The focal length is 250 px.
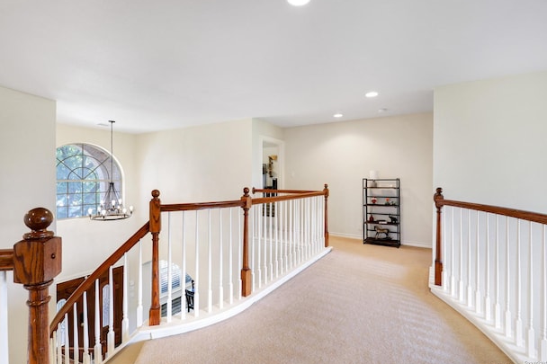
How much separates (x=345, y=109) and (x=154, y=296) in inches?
154

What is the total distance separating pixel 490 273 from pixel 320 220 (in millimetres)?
2175

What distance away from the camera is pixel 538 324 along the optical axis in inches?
96.9

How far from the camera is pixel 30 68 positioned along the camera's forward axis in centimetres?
264

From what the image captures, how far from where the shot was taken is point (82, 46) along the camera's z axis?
2216 mm

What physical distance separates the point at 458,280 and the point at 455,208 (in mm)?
883

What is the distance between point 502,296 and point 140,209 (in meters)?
7.15

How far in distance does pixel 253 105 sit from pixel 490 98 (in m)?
3.12

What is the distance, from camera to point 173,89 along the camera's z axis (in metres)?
3.29

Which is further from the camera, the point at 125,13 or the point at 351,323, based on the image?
the point at 351,323

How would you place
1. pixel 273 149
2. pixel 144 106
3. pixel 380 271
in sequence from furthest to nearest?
pixel 273 149
pixel 144 106
pixel 380 271

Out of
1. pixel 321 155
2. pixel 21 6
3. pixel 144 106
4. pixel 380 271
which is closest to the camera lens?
pixel 21 6

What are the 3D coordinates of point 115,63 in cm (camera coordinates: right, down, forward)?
(-162, -122, 253)

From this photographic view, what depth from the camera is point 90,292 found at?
236 inches

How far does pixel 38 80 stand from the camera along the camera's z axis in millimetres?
2932

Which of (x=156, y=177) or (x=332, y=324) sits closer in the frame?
(x=332, y=324)

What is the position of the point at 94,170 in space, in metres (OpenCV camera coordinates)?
(-4.30, -0.28, 5.98)

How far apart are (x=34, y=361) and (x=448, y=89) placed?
421 cm

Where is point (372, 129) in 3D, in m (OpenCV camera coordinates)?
(2.01, -1.05, 4.99)

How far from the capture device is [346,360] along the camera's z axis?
1.75m

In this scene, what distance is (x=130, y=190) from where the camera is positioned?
6.55 metres

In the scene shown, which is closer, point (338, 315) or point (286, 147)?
point (338, 315)

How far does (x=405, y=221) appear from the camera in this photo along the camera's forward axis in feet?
15.5
